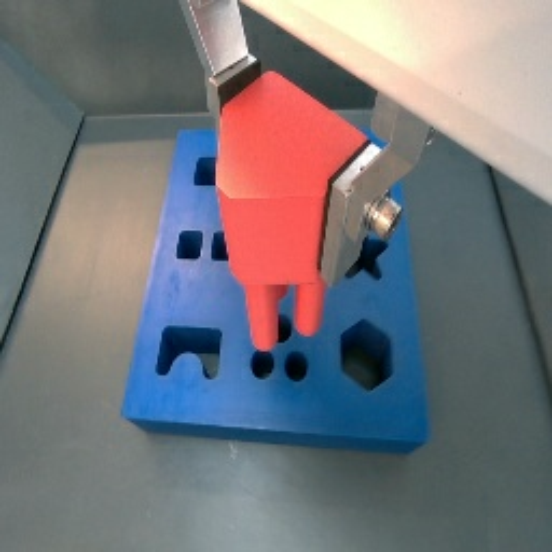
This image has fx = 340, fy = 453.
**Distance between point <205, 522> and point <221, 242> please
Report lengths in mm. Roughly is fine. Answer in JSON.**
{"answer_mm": 181}

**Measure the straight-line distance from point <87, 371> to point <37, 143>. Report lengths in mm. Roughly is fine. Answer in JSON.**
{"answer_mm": 233}

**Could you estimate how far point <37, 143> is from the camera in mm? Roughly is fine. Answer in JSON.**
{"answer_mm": 405}

